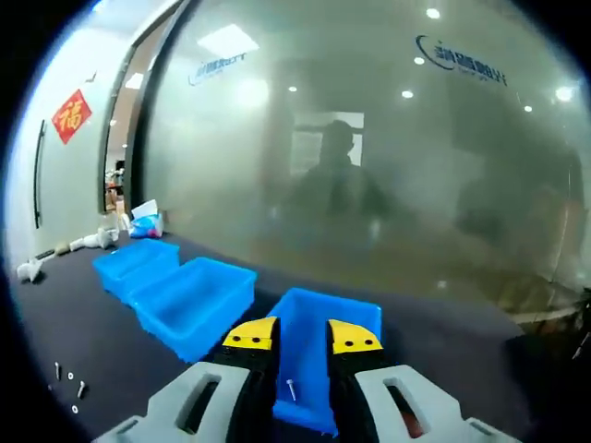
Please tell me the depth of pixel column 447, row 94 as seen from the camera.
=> 230 mm.
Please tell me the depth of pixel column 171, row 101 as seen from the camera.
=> 459 mm.
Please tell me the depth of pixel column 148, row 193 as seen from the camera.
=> 592 mm.
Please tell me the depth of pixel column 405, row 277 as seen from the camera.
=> 340 mm.
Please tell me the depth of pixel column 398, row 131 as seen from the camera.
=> 288 mm.
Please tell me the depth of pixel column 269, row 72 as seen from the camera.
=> 335 mm.
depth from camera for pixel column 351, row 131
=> 317 mm.
